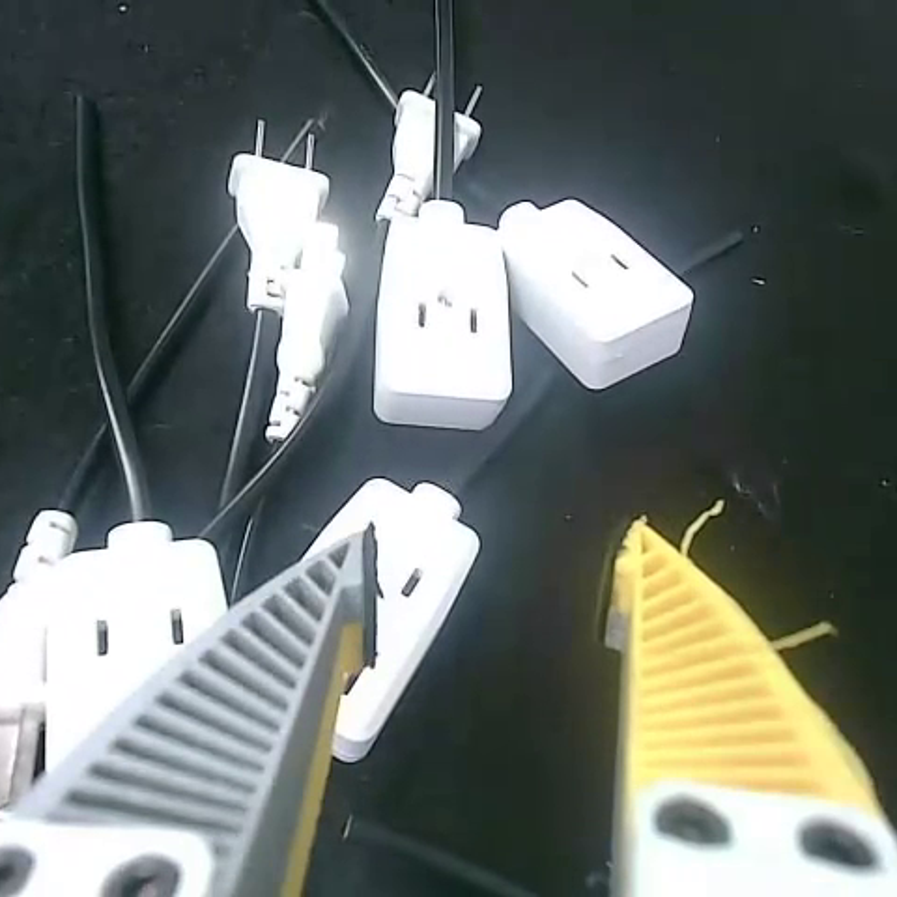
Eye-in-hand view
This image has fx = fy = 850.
**Question:** Which sits further from the lens, the square socket at (440, 327) or the white socket block? Tell me briefly.
**Answer:** That would be the square socket.

**Question:** width of the angled socket at (598, 288) in mm? Tell me briefly.
**Answer:** roughly 35 mm

**Question:** Between the angled socket at (598, 288) and the loose plug at (286, 197), what's the distance in mm? Tell me briefly.
**Answer:** roughly 81 mm

**Question:** Can u tell how long the angled socket at (598, 288) is
(in mm) Tell me briefly.
**Answer:** Around 59 mm, longest side.

**Question:** What's the spatial distance between the square socket at (440, 327) and the white socket block at (417, 589) in mm? Tell me briefly.
**Answer:** Around 64 mm.

**Question:** Depth of the angled socket at (598, 288) from the viewer in mm? Tell me briefly.
**Answer:** 207 mm or so.

